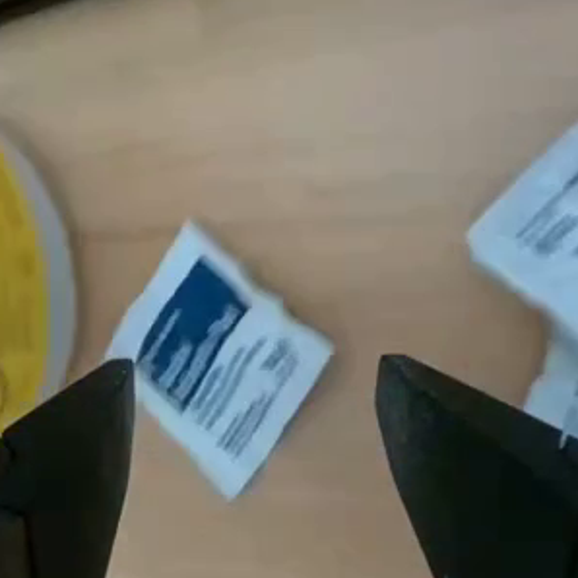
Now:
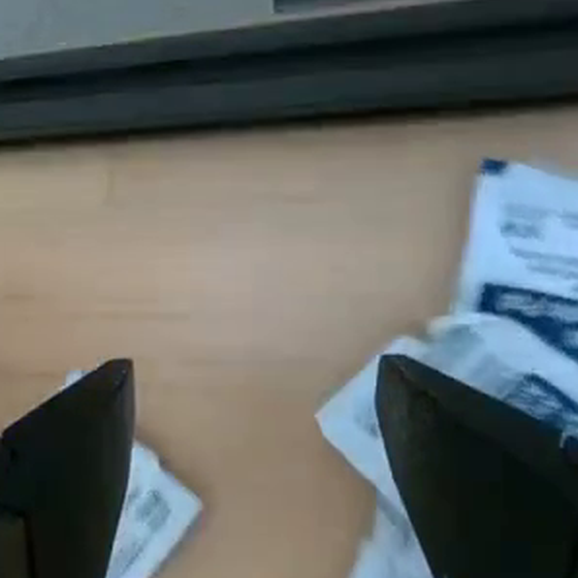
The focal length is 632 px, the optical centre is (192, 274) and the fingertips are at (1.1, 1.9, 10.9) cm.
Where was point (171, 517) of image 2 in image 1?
[299, 365]
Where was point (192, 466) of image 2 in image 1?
[321, 310]
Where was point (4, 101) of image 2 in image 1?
out of view
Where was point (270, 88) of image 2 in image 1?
out of view
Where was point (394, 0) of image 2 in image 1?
out of view
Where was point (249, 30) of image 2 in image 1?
out of view
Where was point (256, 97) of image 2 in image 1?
out of view
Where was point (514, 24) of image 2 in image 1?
out of view
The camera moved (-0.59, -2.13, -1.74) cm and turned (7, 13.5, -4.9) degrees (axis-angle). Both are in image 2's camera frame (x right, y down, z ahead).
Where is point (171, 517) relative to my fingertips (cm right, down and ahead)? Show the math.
In image 1: (299, 365)
Lens distortion: small
Without the rotation = (299, 365) rotated by (-7, -13.5, 4.9) degrees = (138, 447)
Parallax in y = 447 − 517 = -70 px
Pixels from centre = 447 − 274 = 173 px
Depth = (focal length × move down − pixels from centre × move ahead) / parallax = (632 × (-2.13) − 173 × (-1.74)) / (-70) = (-1346.16 − (-301.02)) / (-70) = -1045.14 / (-70) = 14.9 cm
Right of the camera = (x − centre x) × depth / focal length = (171 − 192) × 14.9 / 632 = -0.5 cm
Down from the camera = (y − centre y) × depth / focal length = (517 − 274) × 14.9 / 632 = 5.7 cm
Offset = (right, down, depth) − fingertips = (-0.5, 5.7, 14.9) − (1.1, 1.9, 10.9) = (-1.6, 3.8, 4.0) cm
Is that point where the fingertips would close? no
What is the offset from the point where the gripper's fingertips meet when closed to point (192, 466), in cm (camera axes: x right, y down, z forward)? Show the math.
In image 1: (321, 310)
Lens distortion: small
Without the rotation = (321, 310) rotated by (-7, -13.5, 4.9) degrees = (164, 392)
Parallax in y = 392 − 466 = -74 px
Pixels from centre = 392 − 274 = 118 px
Depth = (focal length × move down − pixels from centre × move ahead) / parallax = (632 × (-2.13) − 118 × (-1.74)) / (-74) = (-1346.16 − (-205.32)) / (-74) = -1140.84 / (-74) = 15.4 cm
Right of the camera = (x − centre x) × depth / focal length = (192 − 192) × 15.4 / 632 = 0.0 cm
Down from the camera = (y − centre y) × depth / focal length = (466 − 274) × 15.4 / 632 = 4.7 cm
Offset = (right, down, depth) − fingertips = (0.0, 4.7, 15.4) − (1.1, 1.9, 10.9) = (-1.1, 2.8, 4.5) cm
Is that point where the fingertips would close? no
